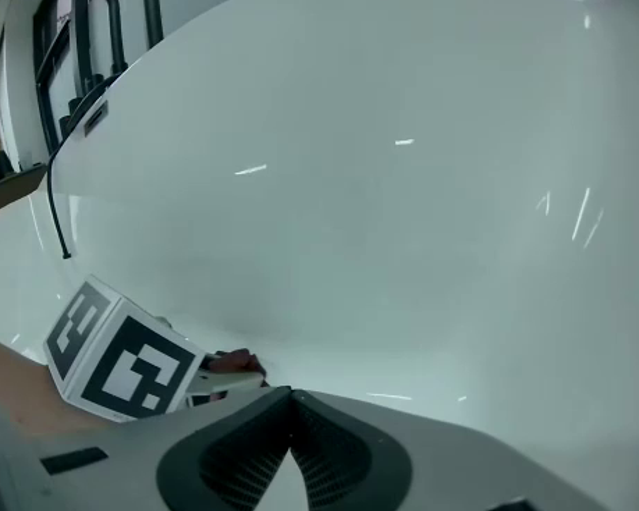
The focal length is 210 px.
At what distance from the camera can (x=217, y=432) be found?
0.050m

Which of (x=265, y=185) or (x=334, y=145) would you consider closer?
(x=334, y=145)

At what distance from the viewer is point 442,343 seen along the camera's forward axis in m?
0.179

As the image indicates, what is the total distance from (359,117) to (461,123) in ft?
0.257

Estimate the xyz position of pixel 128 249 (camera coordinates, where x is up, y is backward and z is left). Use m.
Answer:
(0.020, -0.262, 0.304)

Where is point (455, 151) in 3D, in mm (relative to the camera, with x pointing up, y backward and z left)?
(82, -143, -104)

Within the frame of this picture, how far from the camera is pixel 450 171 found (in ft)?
0.487

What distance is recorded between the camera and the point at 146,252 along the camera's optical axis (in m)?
0.251

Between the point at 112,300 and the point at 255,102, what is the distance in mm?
195

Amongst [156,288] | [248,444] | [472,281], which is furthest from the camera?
[156,288]

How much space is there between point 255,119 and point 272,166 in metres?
0.049

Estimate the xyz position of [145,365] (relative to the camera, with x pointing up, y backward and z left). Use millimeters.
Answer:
(-62, -88, 102)

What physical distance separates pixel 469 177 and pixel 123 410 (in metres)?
0.283

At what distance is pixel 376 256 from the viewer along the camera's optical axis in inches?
7.02

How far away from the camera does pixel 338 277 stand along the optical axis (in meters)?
0.191

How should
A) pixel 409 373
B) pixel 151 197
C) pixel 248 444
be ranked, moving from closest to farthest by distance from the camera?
pixel 248 444 → pixel 409 373 → pixel 151 197

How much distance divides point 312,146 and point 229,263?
14.5 centimetres

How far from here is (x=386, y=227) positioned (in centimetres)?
17.1

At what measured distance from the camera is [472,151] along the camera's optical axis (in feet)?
0.458

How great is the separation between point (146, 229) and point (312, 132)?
0.253 meters

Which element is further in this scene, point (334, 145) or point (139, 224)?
point (139, 224)

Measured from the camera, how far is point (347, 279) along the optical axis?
0.189 meters
